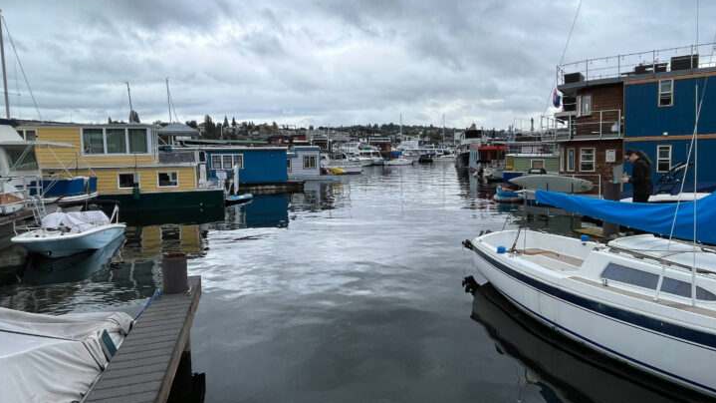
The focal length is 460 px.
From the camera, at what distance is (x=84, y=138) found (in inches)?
1056

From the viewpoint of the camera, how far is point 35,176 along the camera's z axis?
21.2 m

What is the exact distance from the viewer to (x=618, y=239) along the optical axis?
9230 mm

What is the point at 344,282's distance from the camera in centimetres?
1221

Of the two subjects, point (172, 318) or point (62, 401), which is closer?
point (62, 401)

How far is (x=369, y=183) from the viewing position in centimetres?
4819

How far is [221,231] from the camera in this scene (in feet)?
68.5

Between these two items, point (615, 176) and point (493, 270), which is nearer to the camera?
point (493, 270)

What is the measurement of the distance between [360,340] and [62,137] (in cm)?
2551

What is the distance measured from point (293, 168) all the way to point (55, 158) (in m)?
24.0

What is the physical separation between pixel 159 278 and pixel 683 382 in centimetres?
1212

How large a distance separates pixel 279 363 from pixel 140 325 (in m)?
2.26

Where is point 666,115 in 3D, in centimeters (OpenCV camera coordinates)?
(1642, -458, 2359)

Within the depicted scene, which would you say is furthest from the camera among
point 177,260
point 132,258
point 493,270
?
point 132,258

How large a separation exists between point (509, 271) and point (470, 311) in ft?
4.13

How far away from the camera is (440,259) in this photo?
1453 cm

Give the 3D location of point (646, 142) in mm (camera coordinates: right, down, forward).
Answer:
(15674, -3216, 24173)

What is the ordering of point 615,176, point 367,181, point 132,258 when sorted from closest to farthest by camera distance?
point 132,258 → point 615,176 → point 367,181

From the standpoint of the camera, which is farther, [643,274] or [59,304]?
[59,304]

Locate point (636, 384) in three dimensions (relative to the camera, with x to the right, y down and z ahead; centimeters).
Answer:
(429, 280, 699)

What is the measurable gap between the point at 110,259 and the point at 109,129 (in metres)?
14.3

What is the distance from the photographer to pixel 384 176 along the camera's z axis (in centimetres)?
5976

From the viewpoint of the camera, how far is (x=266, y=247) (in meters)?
16.9
